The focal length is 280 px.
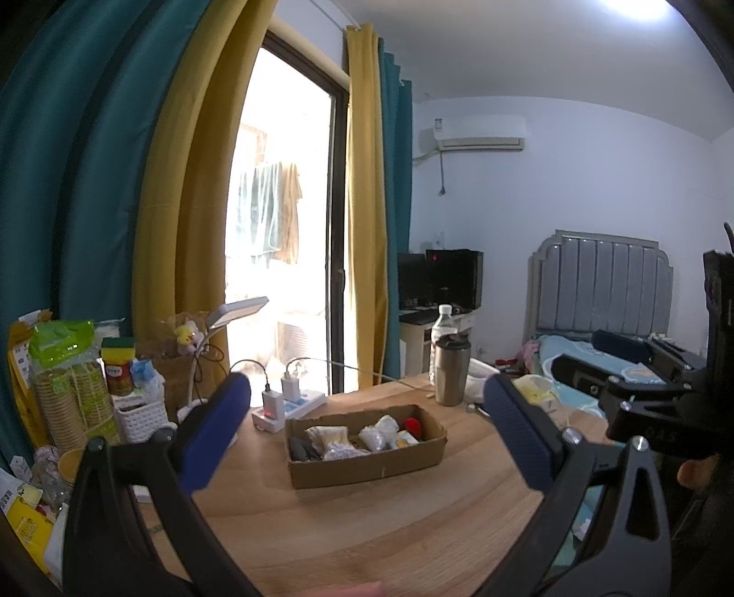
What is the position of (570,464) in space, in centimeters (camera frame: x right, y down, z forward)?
(5.7, 4.7, 5.2)

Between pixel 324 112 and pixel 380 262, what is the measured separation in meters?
1.052

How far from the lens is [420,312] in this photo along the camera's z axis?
5.857 ft

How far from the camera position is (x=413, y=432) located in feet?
1.567

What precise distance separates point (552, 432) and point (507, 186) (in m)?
2.516

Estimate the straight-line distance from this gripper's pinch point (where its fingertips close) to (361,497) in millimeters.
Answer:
352

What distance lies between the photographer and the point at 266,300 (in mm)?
466

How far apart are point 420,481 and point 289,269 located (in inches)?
67.14

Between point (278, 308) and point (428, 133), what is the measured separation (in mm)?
2078

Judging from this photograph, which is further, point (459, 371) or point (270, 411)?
point (459, 371)

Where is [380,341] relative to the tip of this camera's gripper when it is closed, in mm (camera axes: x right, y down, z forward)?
(79, 187, 1256)

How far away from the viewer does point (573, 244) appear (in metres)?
1.814

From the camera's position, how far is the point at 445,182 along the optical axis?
231.2 cm

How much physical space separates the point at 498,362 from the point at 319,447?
7.236 ft

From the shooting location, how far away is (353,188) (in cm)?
121.9

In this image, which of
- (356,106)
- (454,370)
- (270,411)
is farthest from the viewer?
(356,106)

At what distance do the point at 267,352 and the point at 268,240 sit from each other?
0.927m

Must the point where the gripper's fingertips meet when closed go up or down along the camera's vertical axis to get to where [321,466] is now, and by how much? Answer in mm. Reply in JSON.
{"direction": "down", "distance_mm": 214}

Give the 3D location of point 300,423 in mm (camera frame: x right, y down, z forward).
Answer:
(-118, 230, 466)

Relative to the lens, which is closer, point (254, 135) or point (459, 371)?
point (459, 371)

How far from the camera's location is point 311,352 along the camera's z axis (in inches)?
77.74

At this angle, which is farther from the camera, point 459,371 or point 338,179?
point 338,179

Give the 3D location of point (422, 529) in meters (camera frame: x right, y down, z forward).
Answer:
(0.078, 0.316, 0.279)

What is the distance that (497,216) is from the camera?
84.26 inches

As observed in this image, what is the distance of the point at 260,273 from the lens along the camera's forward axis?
185.5cm

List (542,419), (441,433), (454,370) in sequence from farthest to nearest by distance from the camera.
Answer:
(454,370)
(441,433)
(542,419)

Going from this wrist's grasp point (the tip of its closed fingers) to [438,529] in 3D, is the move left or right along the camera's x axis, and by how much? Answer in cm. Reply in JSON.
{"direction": "right", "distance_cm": 10.0}
